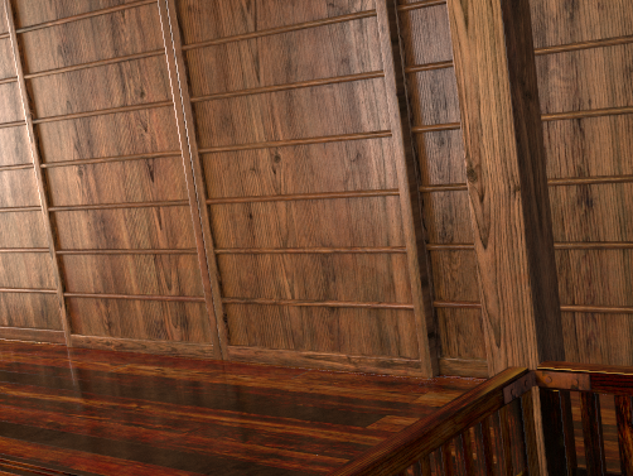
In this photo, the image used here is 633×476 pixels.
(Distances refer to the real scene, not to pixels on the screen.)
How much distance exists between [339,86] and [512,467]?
201 centimetres

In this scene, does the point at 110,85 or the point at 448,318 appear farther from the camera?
the point at 110,85

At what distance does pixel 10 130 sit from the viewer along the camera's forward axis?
4962 millimetres

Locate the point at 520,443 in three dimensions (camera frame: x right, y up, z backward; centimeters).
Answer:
(36, -36, -199)

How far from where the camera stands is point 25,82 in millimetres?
4735

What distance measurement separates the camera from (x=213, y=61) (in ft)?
13.3

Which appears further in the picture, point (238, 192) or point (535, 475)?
point (238, 192)

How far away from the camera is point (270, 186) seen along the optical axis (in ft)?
13.2

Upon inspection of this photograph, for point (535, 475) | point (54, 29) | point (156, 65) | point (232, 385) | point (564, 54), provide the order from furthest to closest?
point (54, 29) > point (156, 65) > point (232, 385) > point (564, 54) > point (535, 475)

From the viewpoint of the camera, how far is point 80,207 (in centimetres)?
468

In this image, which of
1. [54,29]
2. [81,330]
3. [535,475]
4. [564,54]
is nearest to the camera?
[535,475]

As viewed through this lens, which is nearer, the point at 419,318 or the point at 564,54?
the point at 564,54

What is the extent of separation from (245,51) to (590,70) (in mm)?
1262

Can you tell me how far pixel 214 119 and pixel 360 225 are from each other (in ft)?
2.37

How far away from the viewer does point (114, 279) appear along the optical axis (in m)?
4.67

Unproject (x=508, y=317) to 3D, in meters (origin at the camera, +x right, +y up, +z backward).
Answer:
(0.36, -0.15, -2.14)

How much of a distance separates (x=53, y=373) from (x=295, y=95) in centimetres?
158

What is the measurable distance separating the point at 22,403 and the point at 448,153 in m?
1.83

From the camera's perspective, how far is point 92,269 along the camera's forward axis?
15.6ft

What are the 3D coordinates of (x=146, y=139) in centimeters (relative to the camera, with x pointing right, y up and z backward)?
(-67, 39, -437)

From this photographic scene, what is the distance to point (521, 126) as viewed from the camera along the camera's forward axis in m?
2.07

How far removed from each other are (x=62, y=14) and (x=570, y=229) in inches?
90.2

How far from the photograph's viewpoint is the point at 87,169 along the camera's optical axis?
4624mm
